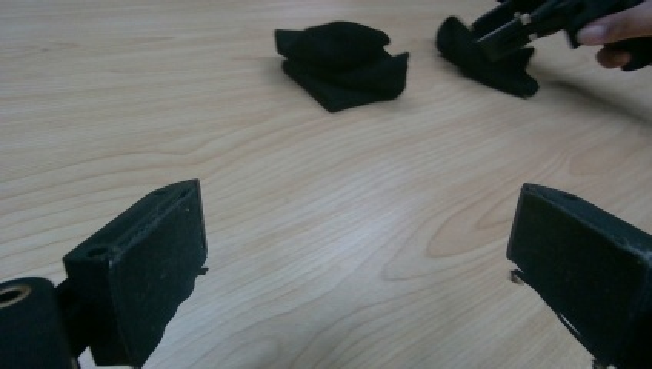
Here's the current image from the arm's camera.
[request] i need the depth for the point at column 216, row 134
(Unit: inches)
[reply] About 8.2 inches
[request] i need the depth for the point at column 28, row 262
(Unit: inches)
[reply] About 5.2 inches
[request] i need the depth for the point at column 648, row 152
(Unit: inches)
[reply] About 10.7 inches
[request] i need the depth for the point at column 348, row 217
(Unit: inches)
[reply] About 6.9 inches
